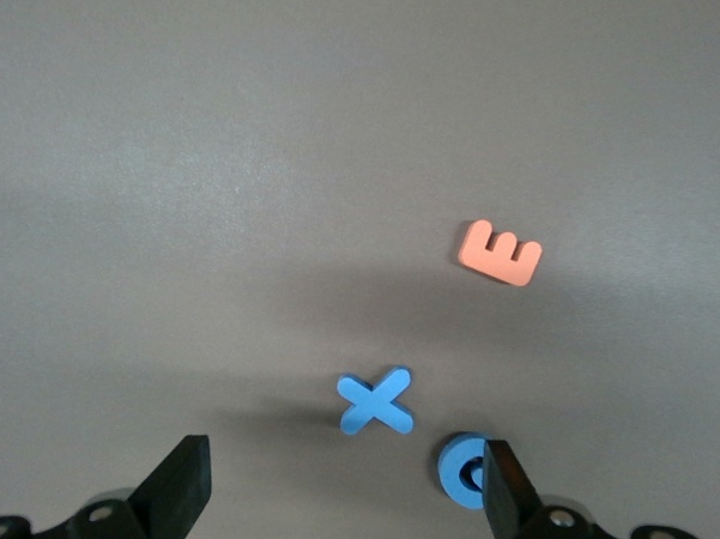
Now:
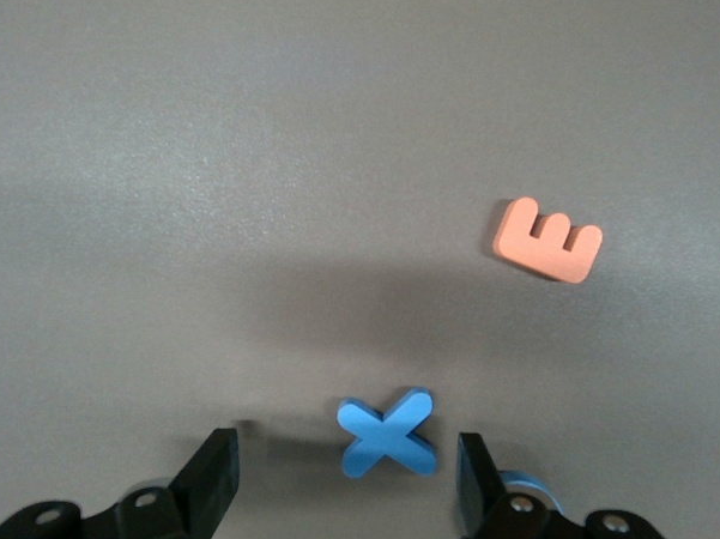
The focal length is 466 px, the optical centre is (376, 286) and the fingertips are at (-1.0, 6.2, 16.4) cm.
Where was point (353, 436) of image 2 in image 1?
[350, 402]
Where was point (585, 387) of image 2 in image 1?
[532, 367]
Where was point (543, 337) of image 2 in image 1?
[497, 327]
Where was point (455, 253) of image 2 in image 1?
[429, 261]
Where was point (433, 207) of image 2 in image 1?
[411, 226]
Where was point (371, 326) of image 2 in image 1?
[364, 318]
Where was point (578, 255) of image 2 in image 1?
[522, 264]
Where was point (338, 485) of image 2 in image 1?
[335, 439]
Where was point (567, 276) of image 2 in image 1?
[514, 280]
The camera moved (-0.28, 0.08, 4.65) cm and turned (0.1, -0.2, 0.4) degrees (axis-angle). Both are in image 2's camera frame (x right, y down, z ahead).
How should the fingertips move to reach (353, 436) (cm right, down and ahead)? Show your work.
Match in image 1: (350, 402)
Lens distortion: small
With the camera's turn undone = (350, 402) rotated by (-0.1, 0.2, -0.4) degrees = (352, 403)
Shift in y = 403 − 436 = -33 px
Pixels from centre = 403 − 286 = 117 px
Depth = (focal length × move down − pixels from centre × move ahead) / shift = (466 × 0.08 − 117 × 4.65) / (-33) = (37.28 − 544.05) / (-33) = -506.77 / (-33) = 15.4 cm
Right of the camera = (x − centre x) × depth / focal length = (353 − 376) × 15.4 / 466 = -0.8 cm
Down from the camera = (y − centre y) × depth / focal length = (436 − 286) × 15.4 / 466 = 5.0 cm
Offset = (right, down, depth) − fingertips = (-0.8, 5.0, 15.4) − (-1.0, 6.2, 16.4) = (0.2, -1.2, -1.0) cm
Is that point where the fingertips would close? maybe
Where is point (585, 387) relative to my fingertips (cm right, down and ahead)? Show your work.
Match in image 1: (532, 367)
Lens distortion: small
With the camera's turn undone = (532, 367) rotated by (-0.1, 0.2, -0.4) degrees = (534, 367)
Shift in x = 534 − 585 = -51 px
Pixels from centre = 534 − 376 = 158 px
Depth = (focal length × move right − pixels from centre × move ahead) / shift = (466 × (-0.28) − 158 × 4.65) / (-51) = (-130.48 − 734.7) / (-51) = -865.18 / (-51) = 17.0 cm
Right of the camera = (x − centre x) × depth / focal length = (585 − 376) × 17.0 / 466 = 7.6 cm
Down from the camera = (y − centre y) × depth / focal length = (387 − 286) × 17.0 / 466 = 3.7 cm
Offset = (right, down, depth) − fingertips = (7.6, 3.7, 17.0) − (-1.0, 6.2, 16.4) = (8.6, -2.5, 0.6) cm
Is that point where the fingertips would close? no
